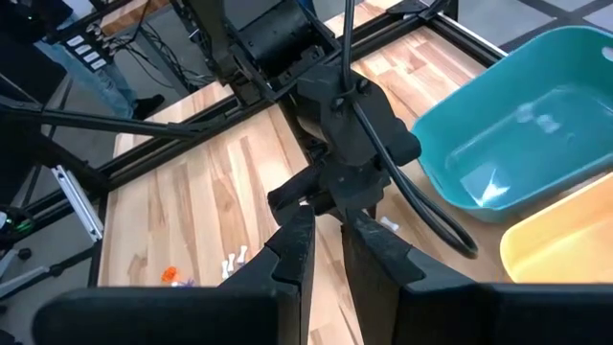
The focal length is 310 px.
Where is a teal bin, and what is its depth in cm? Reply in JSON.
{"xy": [515, 135], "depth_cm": 40.2}
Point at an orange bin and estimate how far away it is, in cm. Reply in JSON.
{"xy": [556, 247], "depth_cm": 31.5}
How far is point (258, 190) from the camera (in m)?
0.51
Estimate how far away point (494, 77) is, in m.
0.37
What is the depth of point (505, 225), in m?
0.35
